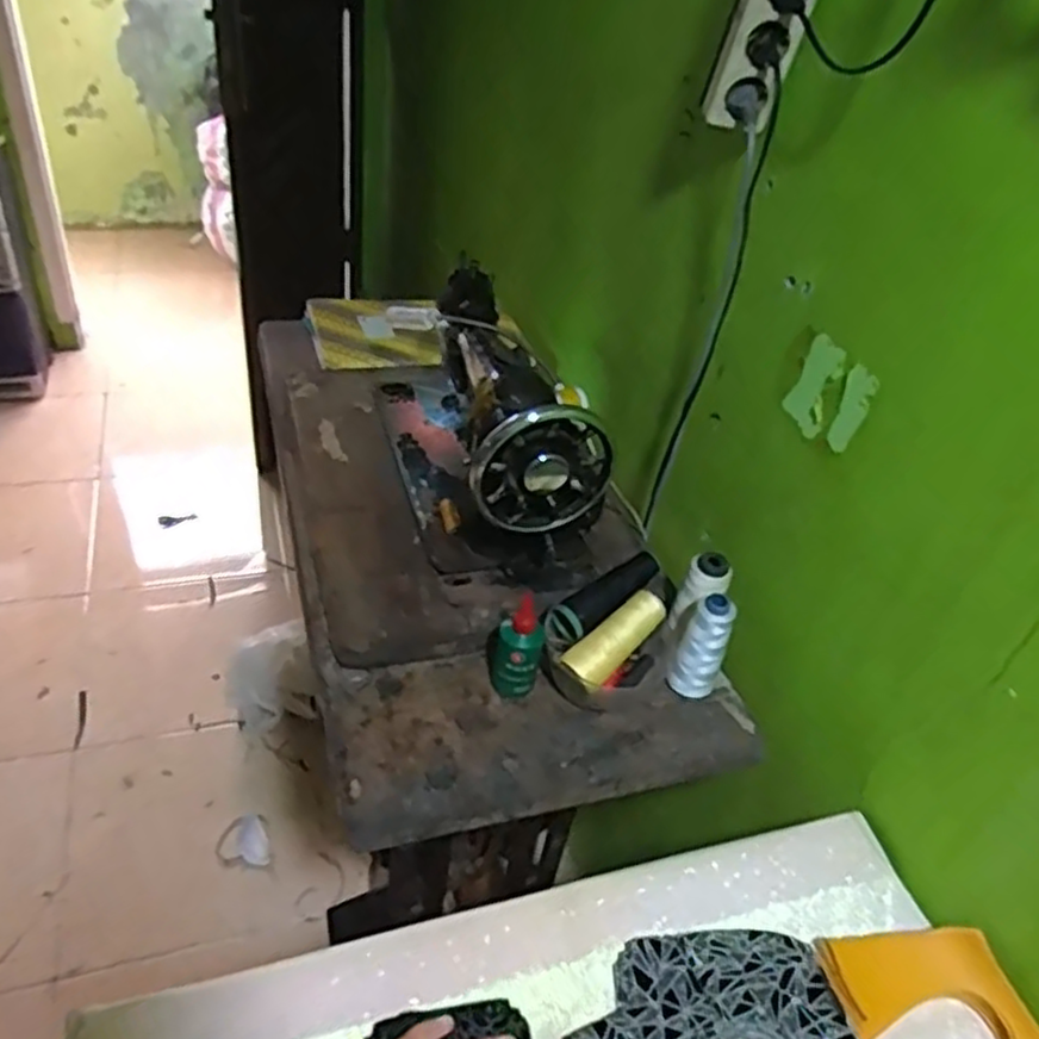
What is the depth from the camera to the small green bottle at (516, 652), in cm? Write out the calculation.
Opposite edges: (526, 592), (505, 699)
Physical size across the view ≈ 9.9 cm
Apparent size = sqrt((526 - 505)^2 + (699 - 592)^2) = 109 px
Focal length ≈ 850 px
Distance = focal length * physical size / apparent size = 850 * 9.9 / 109 = 77.2 cm
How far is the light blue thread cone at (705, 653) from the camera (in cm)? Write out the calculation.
Opposite edges: (717, 593), (685, 698)
Physical size across the view ≈ 10.3 cm
Apparent size = sqrt((717 - 685)^2 + (698 - 593)^2) = 110 px
Distance = focal length * physical size / apparent size = 850 * 10.3 / 110 = 79.6 cm
